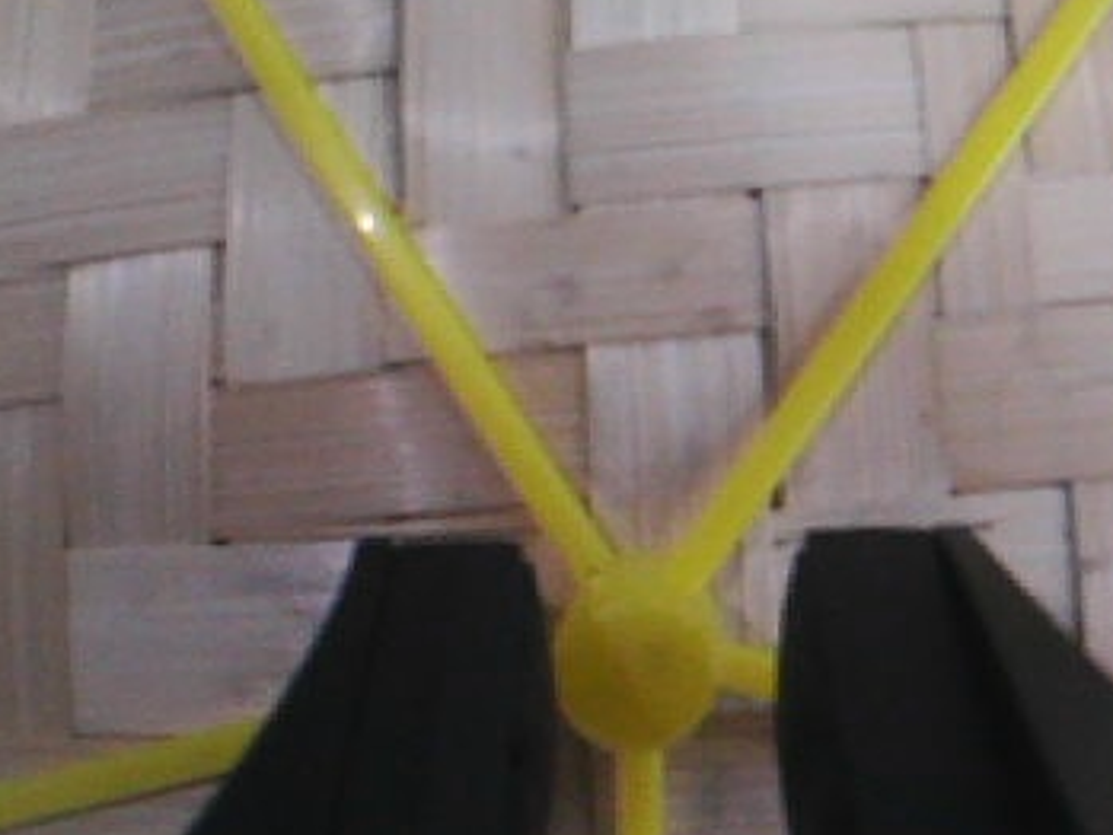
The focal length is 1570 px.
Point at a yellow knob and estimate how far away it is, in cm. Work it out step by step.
Location: (645, 654)
Edge pixels: (639, 556), (639, 750)
Apparent size = 750 - 556 = 194 px
Physical size ≈ 1.6 cm
Depth = focal length * physical size / apparent size = 1570 * 1.6 / 194 = 12.9 cm
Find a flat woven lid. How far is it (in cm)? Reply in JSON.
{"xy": [684, 106], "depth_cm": 14.8}
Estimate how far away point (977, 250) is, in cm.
14.6
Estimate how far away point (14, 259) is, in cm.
15.5
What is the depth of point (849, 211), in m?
0.145
